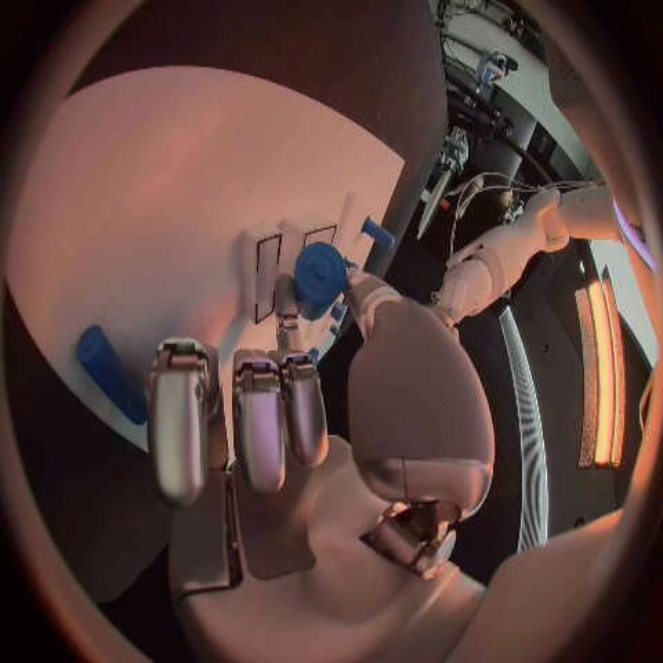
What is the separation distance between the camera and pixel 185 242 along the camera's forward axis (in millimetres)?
71

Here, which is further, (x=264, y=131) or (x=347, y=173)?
(x=347, y=173)

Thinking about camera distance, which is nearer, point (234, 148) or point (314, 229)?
point (234, 148)

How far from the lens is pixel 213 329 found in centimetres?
11.6

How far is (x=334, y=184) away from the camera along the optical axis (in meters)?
0.143

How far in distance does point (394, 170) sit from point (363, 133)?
0.127 m

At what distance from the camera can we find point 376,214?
0.256 m

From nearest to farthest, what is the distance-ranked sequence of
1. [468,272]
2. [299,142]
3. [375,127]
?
[299,142] < [375,127] < [468,272]

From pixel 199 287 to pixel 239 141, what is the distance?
2.63 inches

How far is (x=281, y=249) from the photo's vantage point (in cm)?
11.4

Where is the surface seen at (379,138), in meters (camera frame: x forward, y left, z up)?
(0.156, -0.056, 0.167)

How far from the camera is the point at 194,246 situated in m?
0.076

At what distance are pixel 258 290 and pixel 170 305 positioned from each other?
0.185ft

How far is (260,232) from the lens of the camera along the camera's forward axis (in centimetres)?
10.0

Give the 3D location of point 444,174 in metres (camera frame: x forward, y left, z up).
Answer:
(1.095, -0.913, 0.986)

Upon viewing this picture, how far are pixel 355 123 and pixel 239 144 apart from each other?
0.107m

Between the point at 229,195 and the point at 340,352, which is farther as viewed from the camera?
the point at 340,352

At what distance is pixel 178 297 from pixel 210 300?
2.2cm

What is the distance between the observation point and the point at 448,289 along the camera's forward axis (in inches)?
12.62

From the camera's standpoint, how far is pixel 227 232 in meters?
0.089

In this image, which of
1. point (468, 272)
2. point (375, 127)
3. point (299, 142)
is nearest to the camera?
point (299, 142)

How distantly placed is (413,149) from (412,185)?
123 millimetres

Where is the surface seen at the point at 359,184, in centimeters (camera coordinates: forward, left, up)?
(17.5, -3.5, 12.7)
